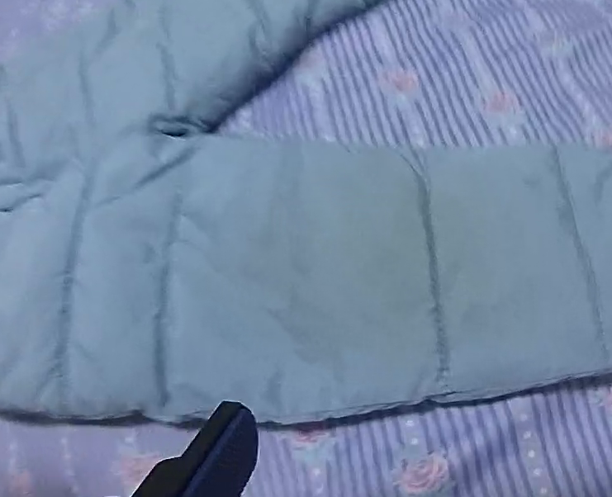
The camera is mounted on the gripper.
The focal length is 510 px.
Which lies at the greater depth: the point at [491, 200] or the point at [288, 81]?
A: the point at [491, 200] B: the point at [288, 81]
B: the point at [288, 81]
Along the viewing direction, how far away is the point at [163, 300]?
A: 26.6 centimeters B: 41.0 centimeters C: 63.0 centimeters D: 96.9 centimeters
A: 26.6 centimeters
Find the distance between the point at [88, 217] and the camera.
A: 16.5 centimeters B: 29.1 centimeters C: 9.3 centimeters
B: 29.1 centimeters
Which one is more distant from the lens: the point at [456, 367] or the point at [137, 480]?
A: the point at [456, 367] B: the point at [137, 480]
B: the point at [137, 480]
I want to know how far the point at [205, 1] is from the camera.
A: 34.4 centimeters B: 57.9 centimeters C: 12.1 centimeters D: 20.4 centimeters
A: 34.4 centimeters
